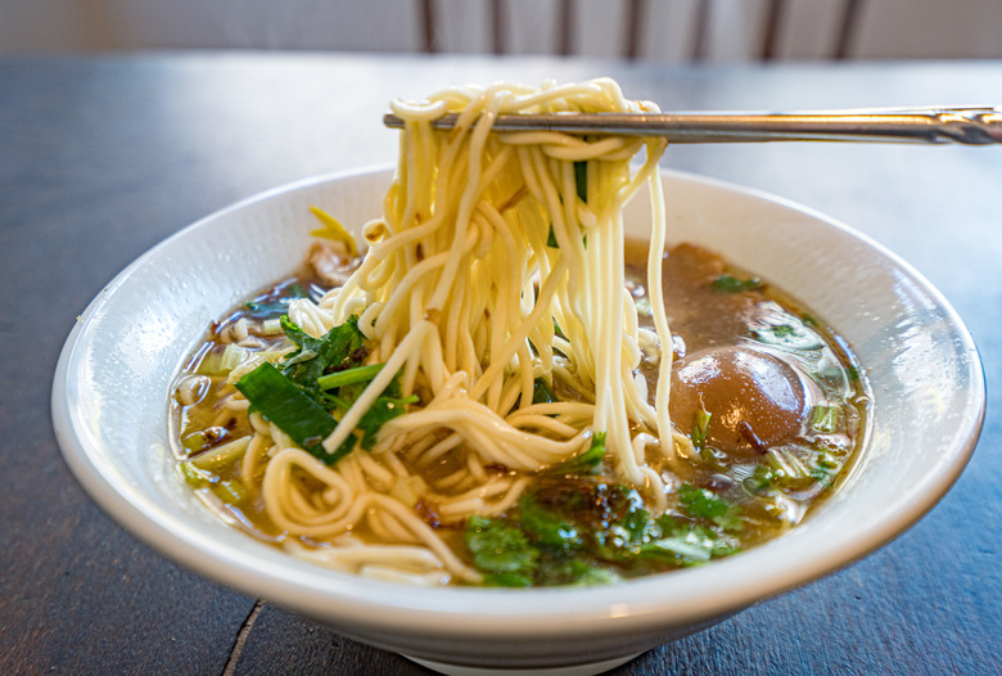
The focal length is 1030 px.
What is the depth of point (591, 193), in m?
0.32
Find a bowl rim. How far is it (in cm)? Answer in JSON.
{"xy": [501, 602], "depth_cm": 23.9}
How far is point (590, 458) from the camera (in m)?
0.33
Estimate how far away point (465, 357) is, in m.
0.34
